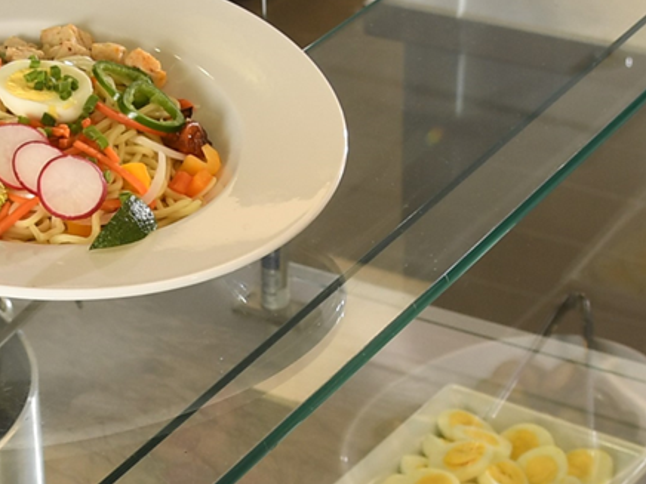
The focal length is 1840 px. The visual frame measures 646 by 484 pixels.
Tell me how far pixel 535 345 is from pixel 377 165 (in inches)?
19.0

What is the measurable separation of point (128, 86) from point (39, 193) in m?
0.16

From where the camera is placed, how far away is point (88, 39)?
1396mm

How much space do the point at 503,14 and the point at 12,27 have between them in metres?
0.39

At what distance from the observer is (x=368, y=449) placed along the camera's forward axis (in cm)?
152

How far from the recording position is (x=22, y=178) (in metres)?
1.20

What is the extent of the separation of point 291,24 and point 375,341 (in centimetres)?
299

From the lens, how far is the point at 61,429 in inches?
41.9

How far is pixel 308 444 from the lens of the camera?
4.53 feet

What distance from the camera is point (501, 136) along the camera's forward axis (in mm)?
1332

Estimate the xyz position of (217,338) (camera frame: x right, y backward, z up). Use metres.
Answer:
(-0.07, -1.15, -0.06)

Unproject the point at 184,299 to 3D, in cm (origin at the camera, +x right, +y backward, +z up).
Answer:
(-9, -123, -4)

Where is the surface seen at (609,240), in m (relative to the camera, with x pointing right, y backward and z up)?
(0.27, -1.75, 0.00)

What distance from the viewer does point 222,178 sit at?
127 cm

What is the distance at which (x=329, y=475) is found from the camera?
4.75 ft

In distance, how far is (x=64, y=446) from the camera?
1046mm
